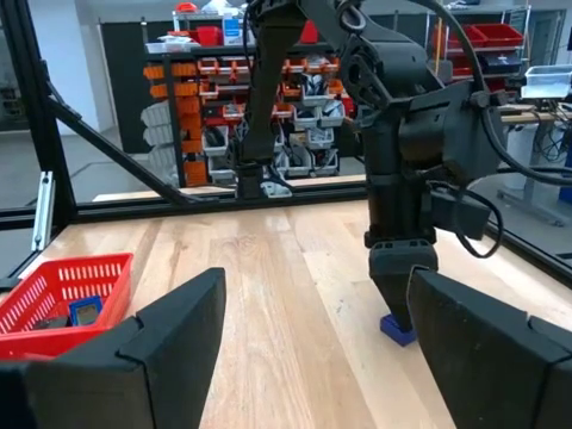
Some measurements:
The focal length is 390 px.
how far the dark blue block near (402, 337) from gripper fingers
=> Right now, the dark blue block near (402, 337) is 0.317 meters from the gripper tips.
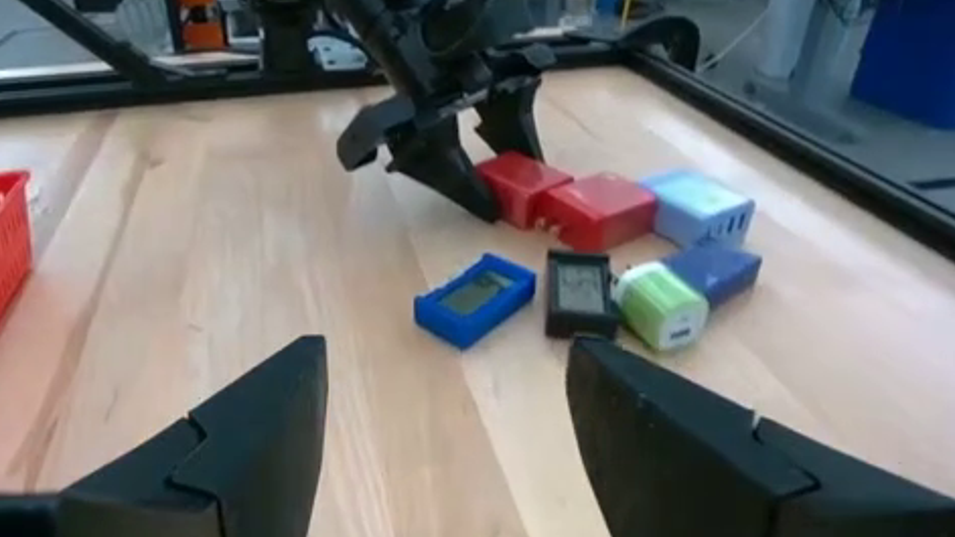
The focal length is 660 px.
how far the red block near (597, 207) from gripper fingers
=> Right now, the red block near (597, 207) is 0.308 meters from the gripper tips.
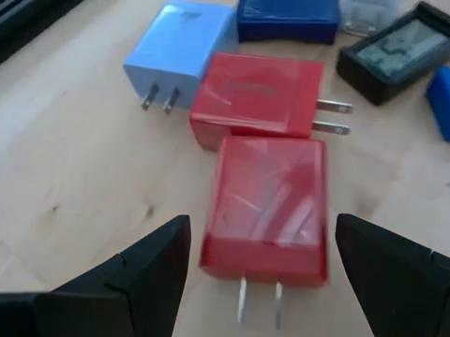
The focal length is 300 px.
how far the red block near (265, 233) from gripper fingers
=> Right now, the red block near (265, 233) is 0.003 meters from the gripper tips.
